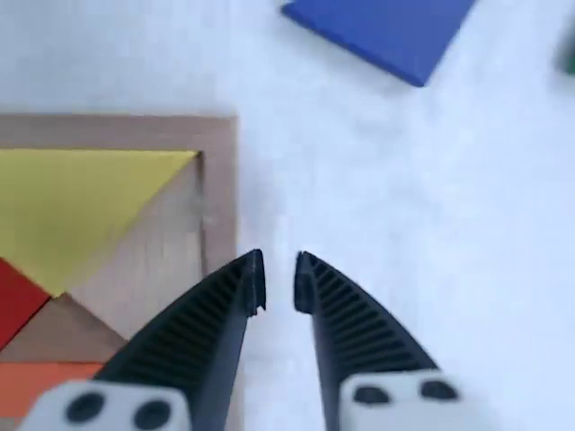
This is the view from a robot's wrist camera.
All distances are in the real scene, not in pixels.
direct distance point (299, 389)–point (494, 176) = 10.8 centimetres
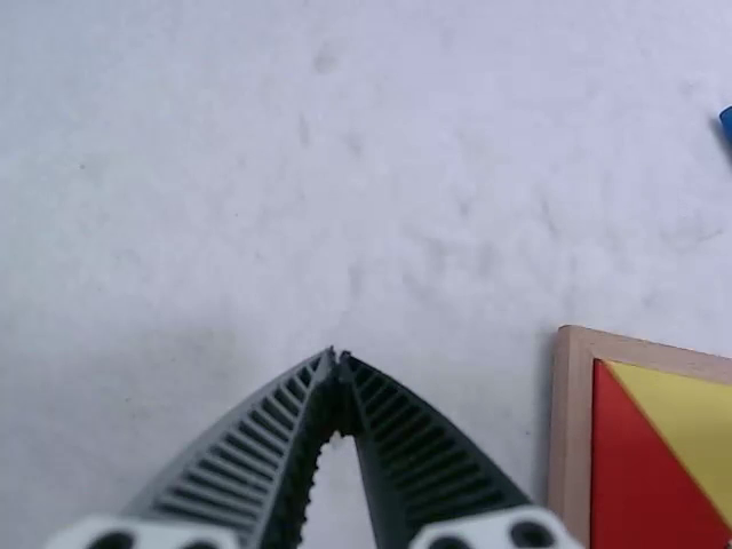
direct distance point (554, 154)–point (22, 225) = 16.8 centimetres
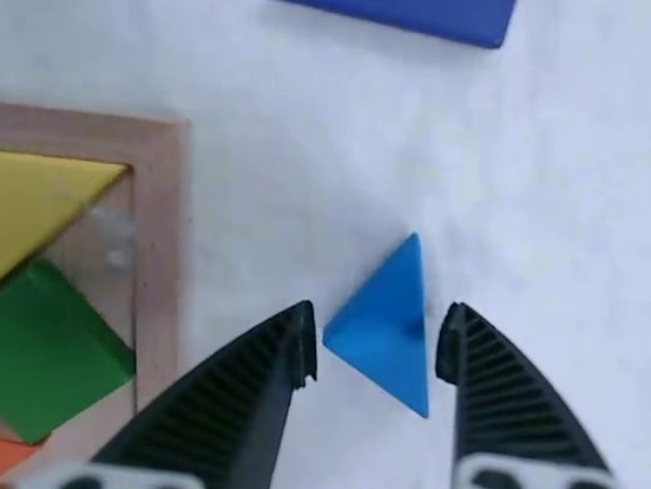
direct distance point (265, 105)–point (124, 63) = 3.2 centimetres
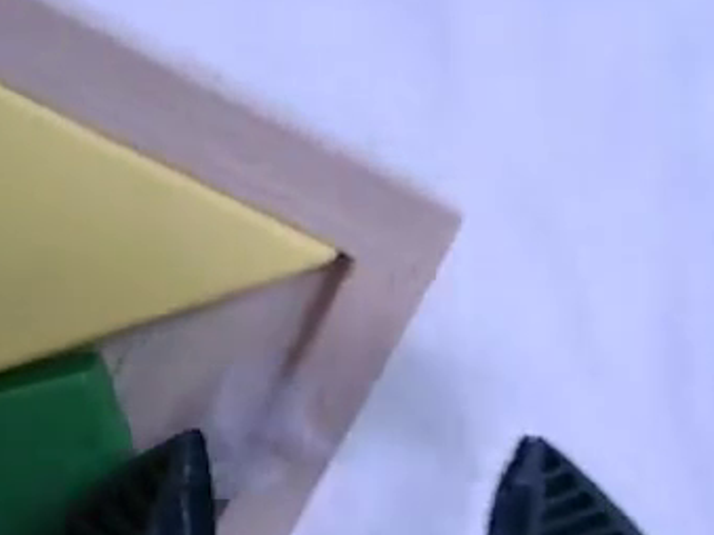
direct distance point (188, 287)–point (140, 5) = 3.6 centimetres
